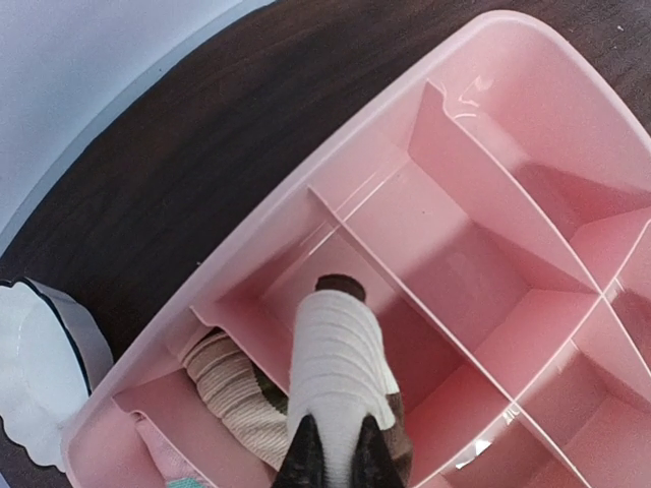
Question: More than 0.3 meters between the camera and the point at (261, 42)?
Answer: no

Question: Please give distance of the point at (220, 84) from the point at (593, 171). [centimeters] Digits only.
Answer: 22.8

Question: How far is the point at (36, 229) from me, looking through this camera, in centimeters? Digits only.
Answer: 20.6

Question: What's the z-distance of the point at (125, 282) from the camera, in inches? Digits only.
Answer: 7.8

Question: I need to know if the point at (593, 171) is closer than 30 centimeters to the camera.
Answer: yes

